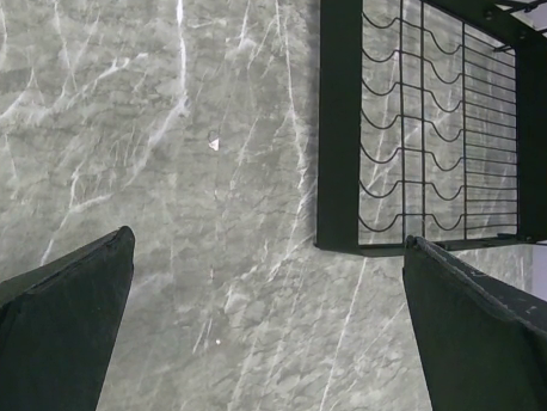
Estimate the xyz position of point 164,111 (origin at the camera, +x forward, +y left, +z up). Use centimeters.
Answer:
(35.3, 8.2, 7.1)

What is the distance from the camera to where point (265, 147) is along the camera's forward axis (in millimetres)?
413

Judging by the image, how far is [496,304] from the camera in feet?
0.292

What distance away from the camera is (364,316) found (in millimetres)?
493

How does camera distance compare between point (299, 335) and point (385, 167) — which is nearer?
point (299, 335)

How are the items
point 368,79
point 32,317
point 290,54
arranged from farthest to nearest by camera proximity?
point 368,79
point 290,54
point 32,317

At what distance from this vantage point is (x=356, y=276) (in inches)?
19.09

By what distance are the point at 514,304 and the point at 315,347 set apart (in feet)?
1.245

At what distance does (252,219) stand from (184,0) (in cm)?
18.5

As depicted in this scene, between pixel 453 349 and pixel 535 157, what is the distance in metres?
0.639

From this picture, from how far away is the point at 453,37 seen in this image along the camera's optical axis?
0.563m

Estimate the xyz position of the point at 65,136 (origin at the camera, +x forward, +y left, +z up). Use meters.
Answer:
(0.310, 0.138, 0.046)

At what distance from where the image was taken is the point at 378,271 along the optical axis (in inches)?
19.95

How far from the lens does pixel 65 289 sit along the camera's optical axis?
0.106 metres

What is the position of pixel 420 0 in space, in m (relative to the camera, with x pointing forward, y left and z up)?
(0.509, -0.165, 0.230)

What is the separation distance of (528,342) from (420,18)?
20.49 inches

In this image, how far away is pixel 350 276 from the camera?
0.480 m

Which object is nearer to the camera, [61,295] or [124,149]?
[61,295]

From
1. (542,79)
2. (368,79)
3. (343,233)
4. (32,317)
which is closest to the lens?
(32,317)

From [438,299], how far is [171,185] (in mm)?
273

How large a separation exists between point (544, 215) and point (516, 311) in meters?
0.641

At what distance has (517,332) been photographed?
0.076 m
